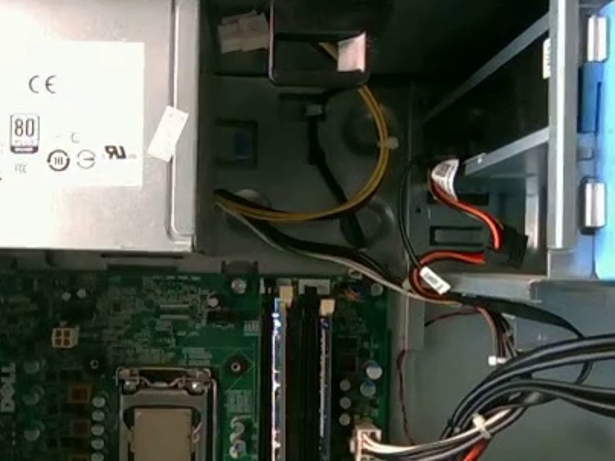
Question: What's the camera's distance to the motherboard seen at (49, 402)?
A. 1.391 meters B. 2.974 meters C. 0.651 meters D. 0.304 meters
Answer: D

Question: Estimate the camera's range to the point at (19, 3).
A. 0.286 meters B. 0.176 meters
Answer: B

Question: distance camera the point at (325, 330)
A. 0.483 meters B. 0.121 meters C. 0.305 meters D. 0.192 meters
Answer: C

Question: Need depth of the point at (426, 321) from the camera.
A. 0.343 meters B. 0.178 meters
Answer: A

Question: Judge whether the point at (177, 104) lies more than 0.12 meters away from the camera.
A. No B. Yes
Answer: B

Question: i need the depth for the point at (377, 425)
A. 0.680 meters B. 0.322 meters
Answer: B

